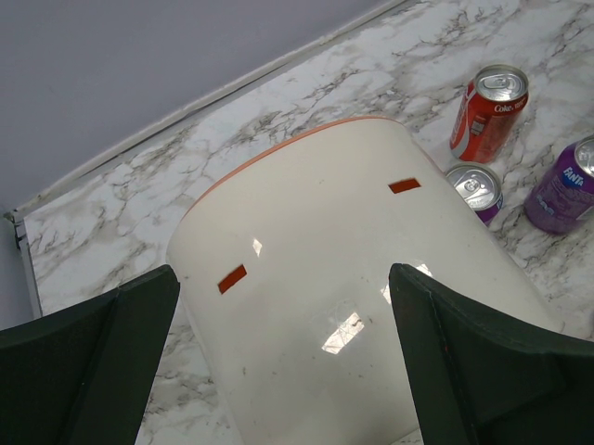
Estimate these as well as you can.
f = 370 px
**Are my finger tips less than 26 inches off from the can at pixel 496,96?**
Yes

